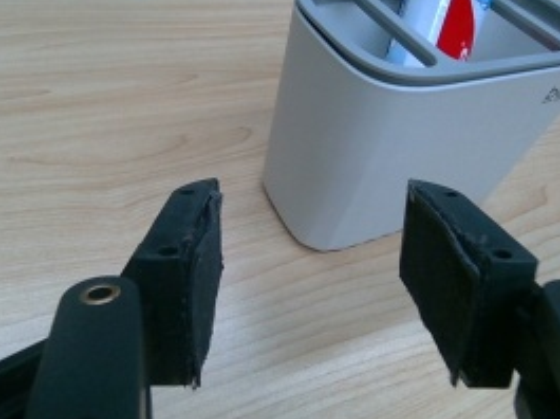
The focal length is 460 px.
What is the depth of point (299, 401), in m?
0.192
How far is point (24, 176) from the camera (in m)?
0.243
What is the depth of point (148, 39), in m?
0.348
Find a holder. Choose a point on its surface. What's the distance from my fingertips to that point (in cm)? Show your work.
Where the fingertips would meet: pixel (307, 221), depth ~ 11.4 cm
Holder: pixel (411, 136), depth ~ 18.5 cm
Forward = object depth - fingertip depth = 18.5 - 11.4 = 7.1 cm
Right of the fingertips ~ 4.8 cm
Down from the fingertips ~ -2.9 cm
Total distance = sqrt(forward**2 + right**2 + down**2) = sqrt(7.1**2 + 4.8**2 + (-2.9)**2) = 9.0 cm
